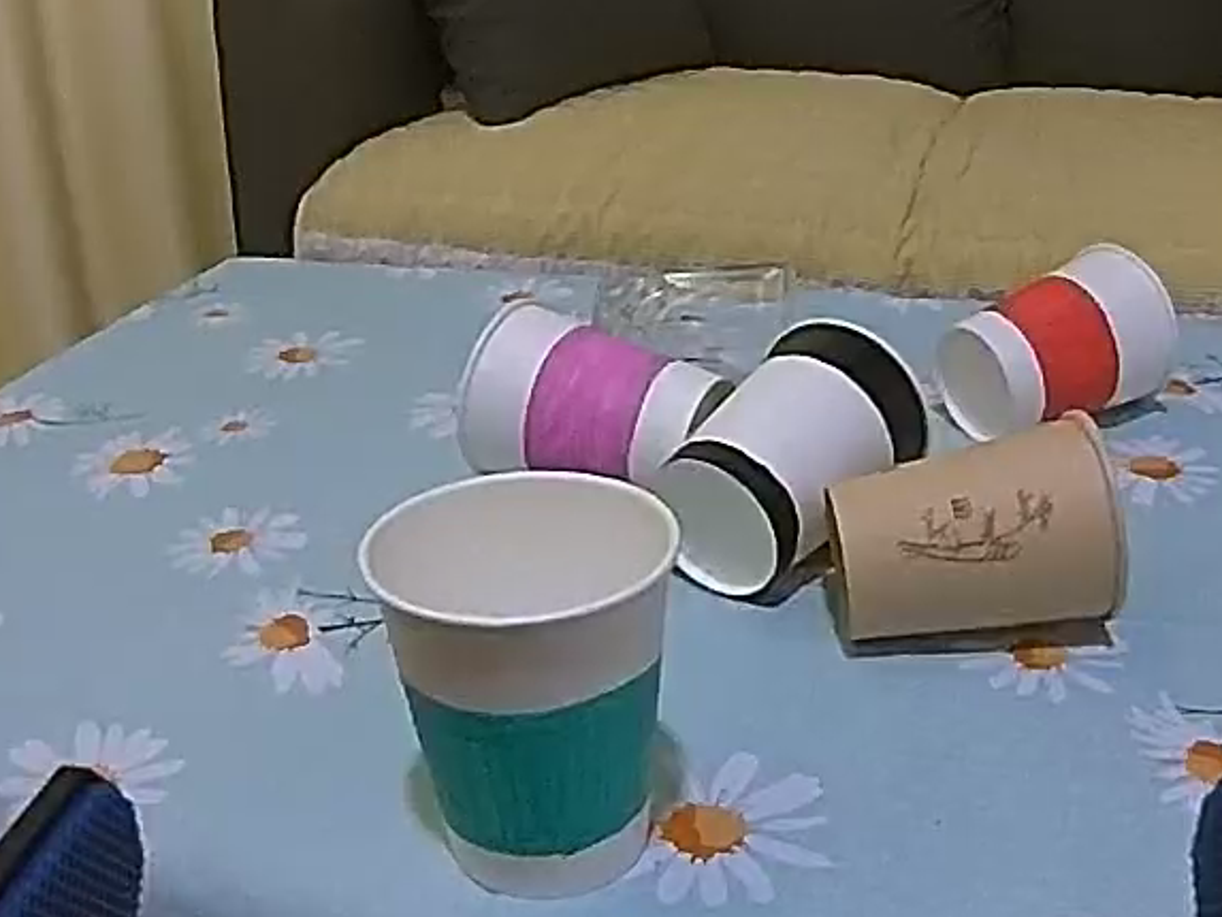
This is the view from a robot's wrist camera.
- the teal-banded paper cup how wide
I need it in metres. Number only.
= 0.06
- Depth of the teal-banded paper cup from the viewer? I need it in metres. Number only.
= 0.30
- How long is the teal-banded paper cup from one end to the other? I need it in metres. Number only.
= 0.11
